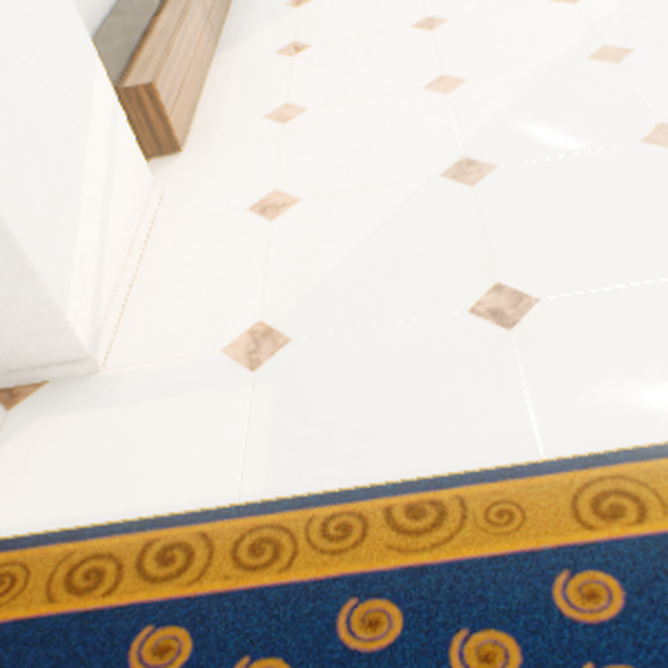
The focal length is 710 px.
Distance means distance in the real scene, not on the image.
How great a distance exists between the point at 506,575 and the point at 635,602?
254 mm

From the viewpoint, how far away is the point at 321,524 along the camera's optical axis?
170 cm

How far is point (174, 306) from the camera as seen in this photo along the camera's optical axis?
2412mm

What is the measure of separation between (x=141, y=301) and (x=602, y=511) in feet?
5.29

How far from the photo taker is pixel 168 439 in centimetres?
201

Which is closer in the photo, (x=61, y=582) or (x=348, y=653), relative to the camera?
(x=348, y=653)

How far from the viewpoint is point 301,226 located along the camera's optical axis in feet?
8.47

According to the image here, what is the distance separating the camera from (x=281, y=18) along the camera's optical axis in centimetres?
415

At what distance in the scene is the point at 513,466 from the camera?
1689mm

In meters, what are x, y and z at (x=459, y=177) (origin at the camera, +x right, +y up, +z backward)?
(0.47, 0.59, -2.59)

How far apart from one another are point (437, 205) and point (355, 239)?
323 mm

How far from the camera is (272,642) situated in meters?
1.54

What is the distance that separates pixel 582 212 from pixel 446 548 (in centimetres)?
126

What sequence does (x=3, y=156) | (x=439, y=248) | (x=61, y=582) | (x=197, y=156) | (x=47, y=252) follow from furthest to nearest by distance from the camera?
(x=197, y=156)
(x=439, y=248)
(x=47, y=252)
(x=3, y=156)
(x=61, y=582)

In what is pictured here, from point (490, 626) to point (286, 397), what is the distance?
32.4 inches

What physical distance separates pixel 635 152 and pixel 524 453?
1358mm

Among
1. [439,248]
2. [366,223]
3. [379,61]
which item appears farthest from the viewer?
[379,61]

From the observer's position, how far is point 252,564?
1.68 metres

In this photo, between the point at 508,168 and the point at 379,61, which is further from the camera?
the point at 379,61

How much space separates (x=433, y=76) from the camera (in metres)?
3.21

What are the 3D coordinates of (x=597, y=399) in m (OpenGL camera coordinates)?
(0.67, -0.16, -1.77)

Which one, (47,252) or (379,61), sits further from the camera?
(379,61)

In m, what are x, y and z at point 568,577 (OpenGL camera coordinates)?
(0.49, -0.49, -1.48)
